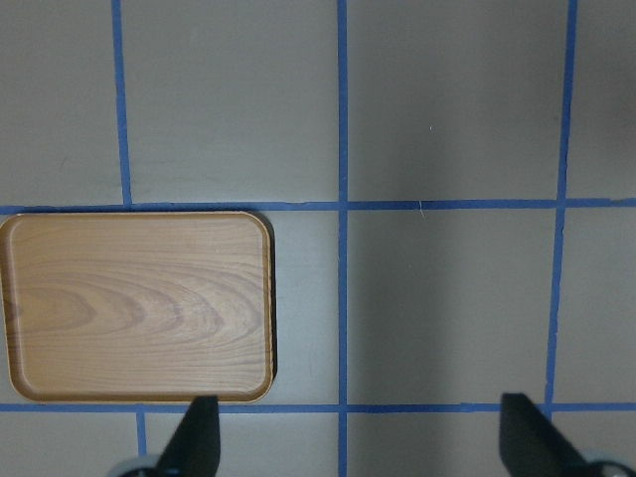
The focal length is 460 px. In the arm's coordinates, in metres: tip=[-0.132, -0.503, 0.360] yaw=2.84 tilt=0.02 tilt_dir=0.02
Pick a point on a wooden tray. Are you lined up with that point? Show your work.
Wooden tray: pixel (131, 307)
Going straight down, the gripper lands at: (339, 254)
Gap right in the picture: about -0.242 m
Gap up in the picture: about -0.062 m
Picture right, in the arm's axes = (cos(yaw), sin(yaw)) = (cos(2.84), sin(2.84)) = (-0.955, 0.297)
Picture up, in the arm's axes = (-sin(yaw), cos(yaw)) = (-0.297, -0.955)
Move = gap right * picture right + gap up * picture up = -0.242 * (-0.955, 0.297) + (-0.062) * (-0.297, -0.955) = (0.250, -0.013) m
New position = tip + move = (-0.132, -0.503) + (0.250, -0.013) = (0.118, -0.516) m
Distance to move = sqrt(0.250^2 + (-0.013)^2) = 0.250 m
Lined up (within 0.02 m)? 0.250 >= 0.02, so no
